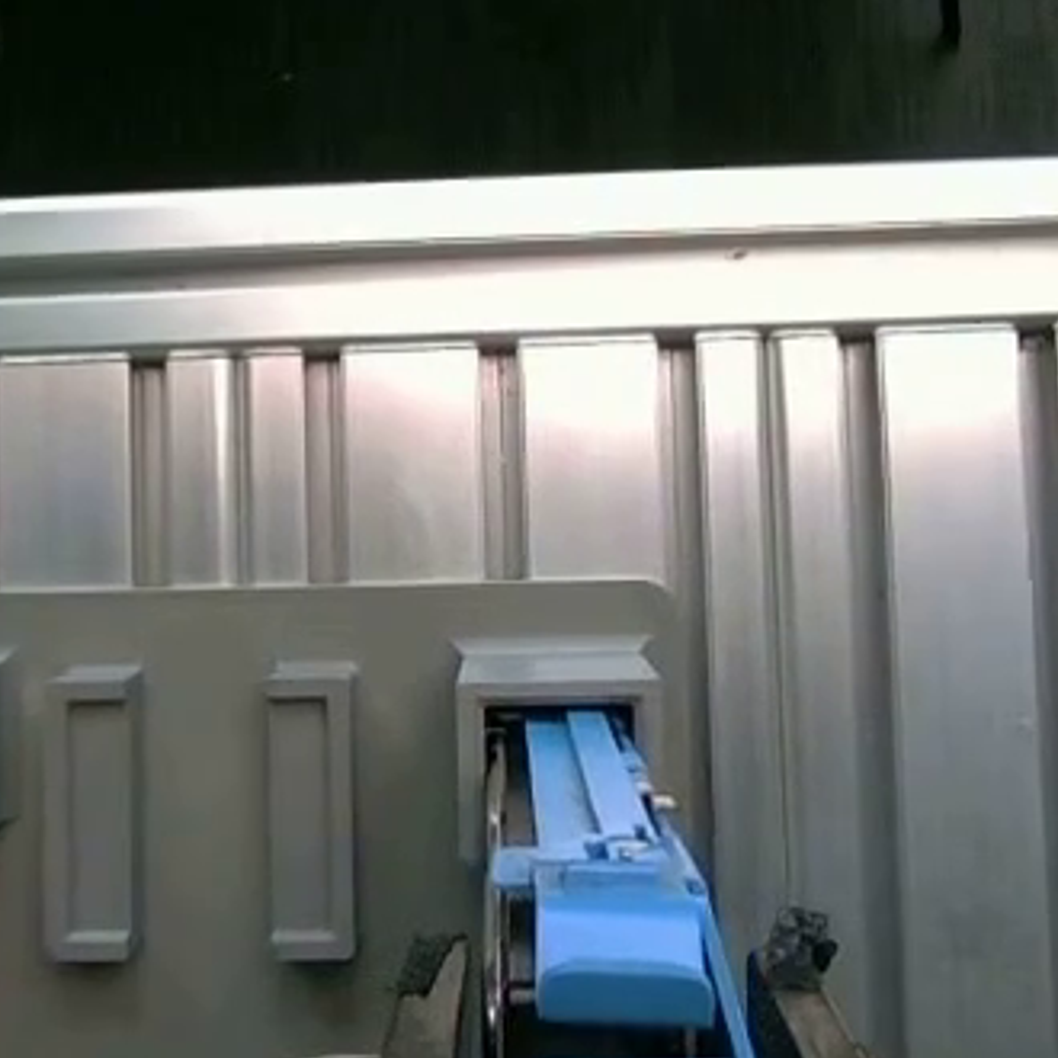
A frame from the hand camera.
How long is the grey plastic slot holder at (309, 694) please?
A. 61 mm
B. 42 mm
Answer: A. 61 mm
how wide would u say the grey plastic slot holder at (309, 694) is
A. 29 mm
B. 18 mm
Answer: B. 18 mm
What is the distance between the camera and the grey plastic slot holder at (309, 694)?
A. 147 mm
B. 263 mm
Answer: B. 263 mm
